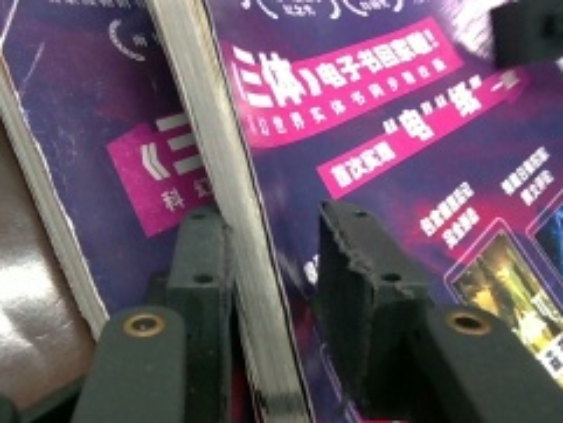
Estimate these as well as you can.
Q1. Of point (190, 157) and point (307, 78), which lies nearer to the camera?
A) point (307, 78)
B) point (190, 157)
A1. B

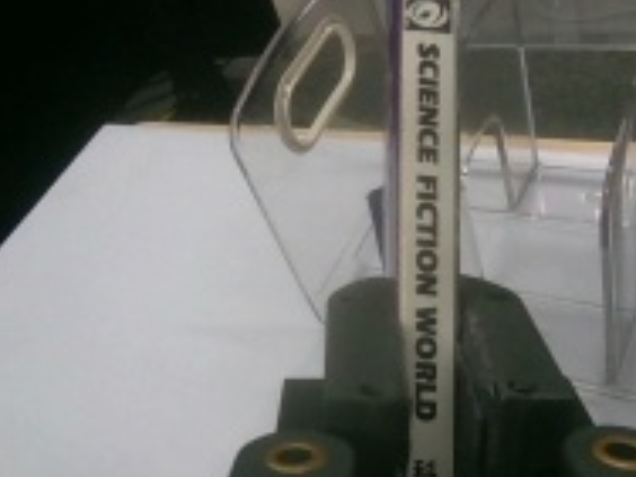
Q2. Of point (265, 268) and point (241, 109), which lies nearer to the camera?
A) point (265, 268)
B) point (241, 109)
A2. B

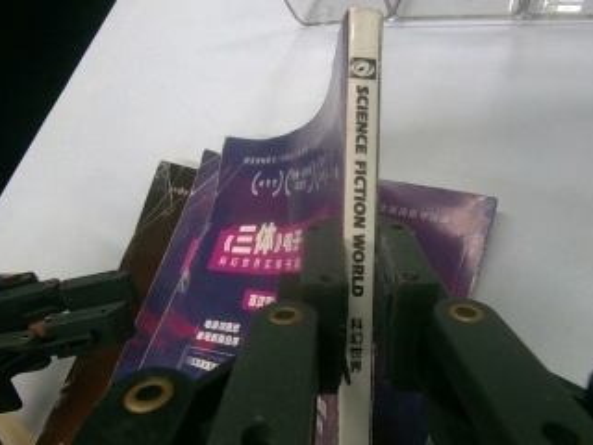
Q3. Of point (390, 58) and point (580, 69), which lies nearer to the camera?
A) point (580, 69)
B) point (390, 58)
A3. A

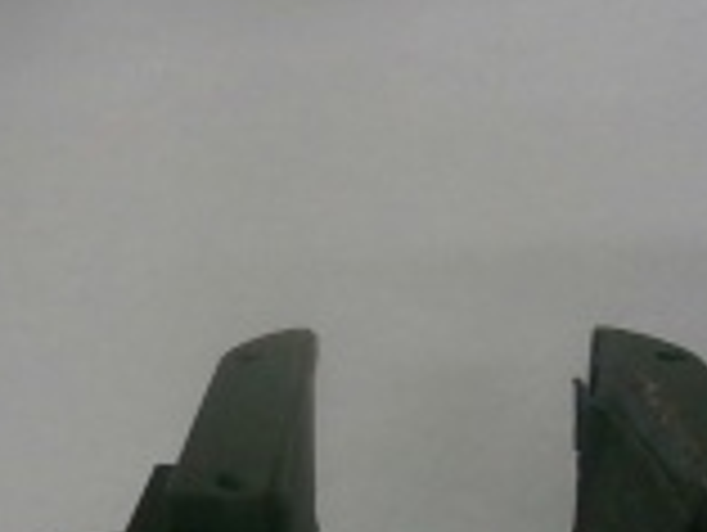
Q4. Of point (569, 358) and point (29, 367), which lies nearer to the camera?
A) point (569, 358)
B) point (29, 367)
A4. A

